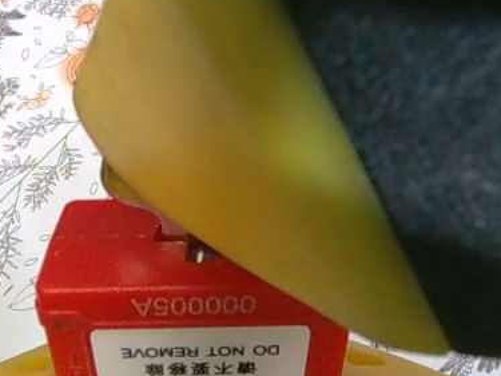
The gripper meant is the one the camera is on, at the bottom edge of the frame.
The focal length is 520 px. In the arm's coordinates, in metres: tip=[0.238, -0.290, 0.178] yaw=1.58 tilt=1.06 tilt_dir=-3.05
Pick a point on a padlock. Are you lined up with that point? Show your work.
Padlock: at (190, 316)
Where the gripper would land if lowered vertically: (197, 366)
Offset right in the image ~ 0.004 m
Offset up in the image ~ -0.004 m
Image right, in the arm's axes = (cos(yaw), sin(yaw)) = (cos(1.58), sin(1.58)) = (-0.009, 1.000)
Image up, in the arm's axes = (-sin(yaw), cos(yaw)) = (-1.000, -0.009)
Move = offset right * image right + offset up * image up = 0.004 * (-0.009, 1.000) + (-0.004) * (-1.000, -0.009) = (0.004, 0.004) m
New position = tip + move = (0.238, -0.290) + (0.004, 0.004) = (0.242, -0.286) m
Length of the move = sqrt(0.004**2 + 0.004**2) = 0.006 m
Lined up (within 0.02 m)? 0.006 < 0.02, so yes
